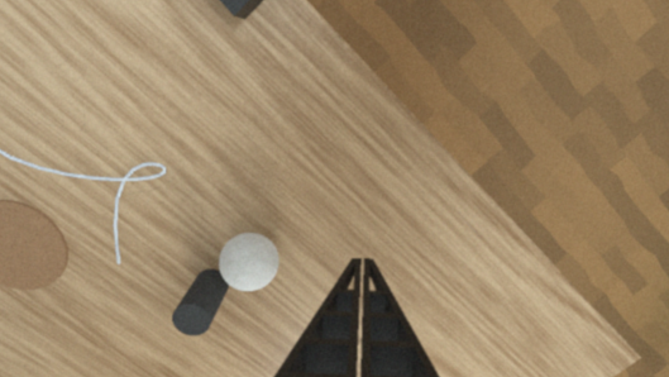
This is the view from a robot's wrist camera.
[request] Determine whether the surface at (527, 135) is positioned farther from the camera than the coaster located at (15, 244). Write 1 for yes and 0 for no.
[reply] 1
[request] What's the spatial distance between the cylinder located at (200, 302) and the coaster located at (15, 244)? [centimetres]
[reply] 21.0 centimetres
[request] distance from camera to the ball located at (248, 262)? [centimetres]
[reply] 38.4 centimetres
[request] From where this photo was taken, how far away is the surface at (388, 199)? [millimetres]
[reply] 418 millimetres
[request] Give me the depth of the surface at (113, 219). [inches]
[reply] 17.0 inches
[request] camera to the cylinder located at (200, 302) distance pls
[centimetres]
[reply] 39.0 centimetres
